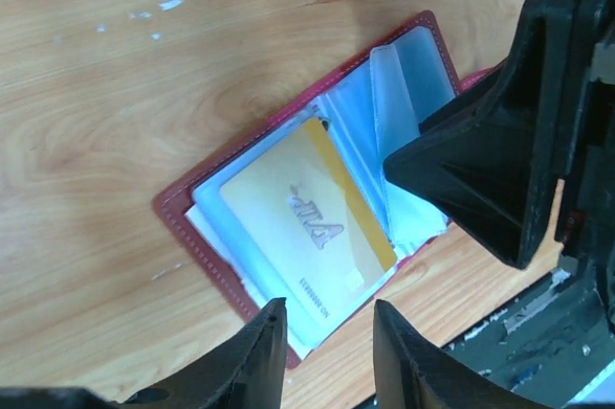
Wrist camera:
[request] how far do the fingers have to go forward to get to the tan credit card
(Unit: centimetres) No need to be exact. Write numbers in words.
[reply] six centimetres
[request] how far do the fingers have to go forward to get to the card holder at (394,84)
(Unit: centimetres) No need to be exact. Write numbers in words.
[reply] eleven centimetres
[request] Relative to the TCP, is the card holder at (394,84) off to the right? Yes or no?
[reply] yes
